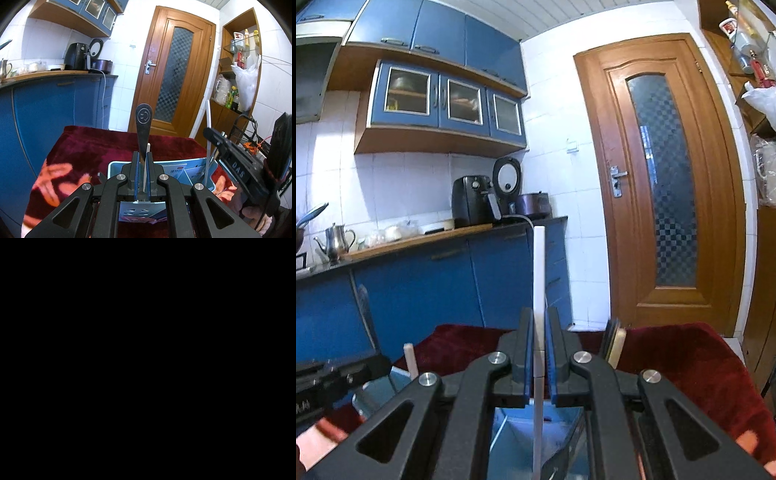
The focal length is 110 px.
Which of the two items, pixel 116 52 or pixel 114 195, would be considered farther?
pixel 116 52

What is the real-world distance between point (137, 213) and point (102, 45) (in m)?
1.61

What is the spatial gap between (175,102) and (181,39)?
82.7 cm

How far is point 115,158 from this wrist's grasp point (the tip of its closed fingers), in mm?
195

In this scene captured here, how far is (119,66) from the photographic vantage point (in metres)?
1.27

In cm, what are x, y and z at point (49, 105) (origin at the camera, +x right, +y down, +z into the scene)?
(-51.2, -11.0, 45.1)

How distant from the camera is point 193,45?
3.402 ft

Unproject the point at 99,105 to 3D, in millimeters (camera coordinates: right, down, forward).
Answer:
(-466, -216, 1126)

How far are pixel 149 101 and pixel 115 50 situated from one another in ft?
2.69

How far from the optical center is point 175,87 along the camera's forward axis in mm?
1288

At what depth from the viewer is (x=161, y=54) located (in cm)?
113.8

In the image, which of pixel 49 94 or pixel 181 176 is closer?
pixel 181 176

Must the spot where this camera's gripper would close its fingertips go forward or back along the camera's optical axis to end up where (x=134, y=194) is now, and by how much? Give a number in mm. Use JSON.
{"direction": "back", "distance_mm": 62}

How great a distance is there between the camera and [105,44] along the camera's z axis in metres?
1.16

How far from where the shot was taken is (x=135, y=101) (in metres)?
1.40

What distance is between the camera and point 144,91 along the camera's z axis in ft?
4.38

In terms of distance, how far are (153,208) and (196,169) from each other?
123mm

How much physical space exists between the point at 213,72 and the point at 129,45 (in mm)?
1120

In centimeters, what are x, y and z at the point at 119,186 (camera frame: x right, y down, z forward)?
(-1.8, 4.4, 7.1)

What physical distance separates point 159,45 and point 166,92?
23.68 inches

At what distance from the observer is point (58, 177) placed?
0.18 m

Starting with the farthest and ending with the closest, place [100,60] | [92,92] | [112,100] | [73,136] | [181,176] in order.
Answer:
[112,100] → [100,60] → [92,92] → [73,136] → [181,176]

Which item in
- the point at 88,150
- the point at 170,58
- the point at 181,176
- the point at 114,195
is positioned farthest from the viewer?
the point at 170,58

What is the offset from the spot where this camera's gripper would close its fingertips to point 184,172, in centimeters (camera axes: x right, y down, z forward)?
(7.3, 4.8, 4.8)

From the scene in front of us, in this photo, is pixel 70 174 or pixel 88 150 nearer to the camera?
pixel 70 174

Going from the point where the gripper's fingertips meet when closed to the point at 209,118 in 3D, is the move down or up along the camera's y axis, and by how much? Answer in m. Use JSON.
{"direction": "up", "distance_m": 0.047}
